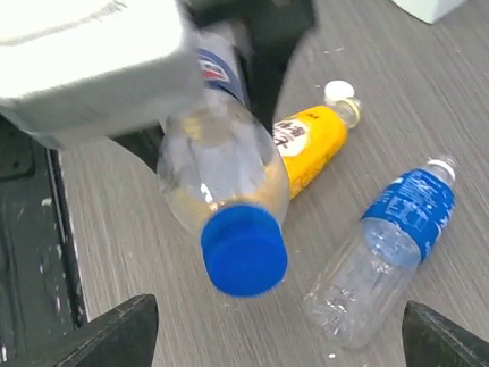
Prompt: If you had to nudge the white cap at [338, 89] into the gripper's reach, which direction, right or left, in the camera frame would you nudge it?
Response: left

Prompt: Asked to hand over the left-hand one of the two as seen in the picture, which would you give, the white cap at [338, 89] or the blue cap at [242, 239]?
Response: the blue cap

Prompt: Suppose the blue cap at [242, 239] gets towed away from the bottle at [352, 298]. Which side of the blue cap at [242, 239] is at the front, left or right?
Response: left

